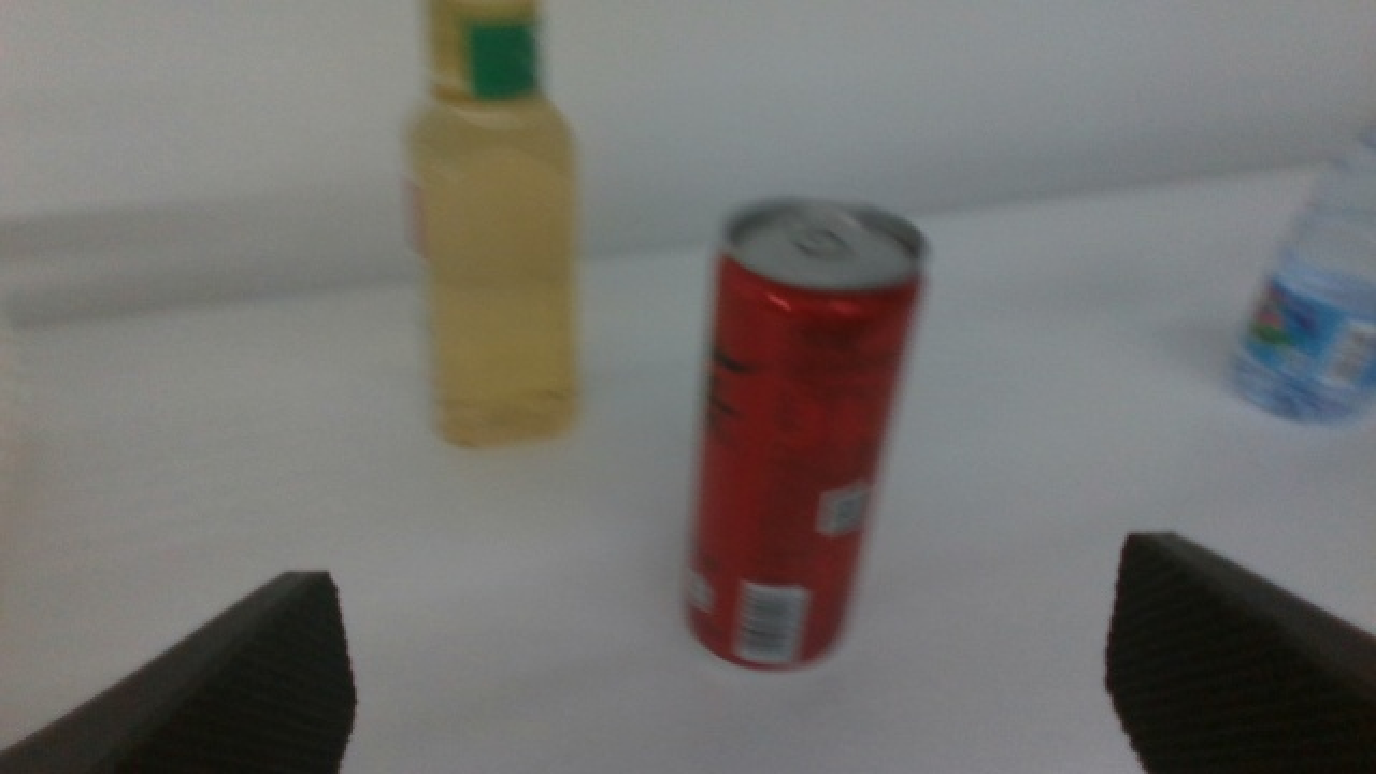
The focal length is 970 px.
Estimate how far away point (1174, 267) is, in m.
0.560
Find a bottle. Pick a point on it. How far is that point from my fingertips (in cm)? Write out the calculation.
Where the fingertips would meet: pixel (729, 626), depth: about 11.9 cm
Bottle: pixel (489, 142), depth: about 34.2 cm
Forward = object depth - fingertip depth = 34.2 - 11.9 = 22.3 cm
Right of the fingertips: about -7.7 cm
Down from the fingertips: about -11.6 cm
Distance = sqrt(forward^2 + right^2 + down^2) = sqrt(22.3^2 + (-7.7)^2 + (-11.6)^2) = 26.3 cm
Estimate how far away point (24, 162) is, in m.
0.471
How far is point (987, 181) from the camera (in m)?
0.701
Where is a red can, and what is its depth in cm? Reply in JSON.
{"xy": [820, 269], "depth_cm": 24.7}
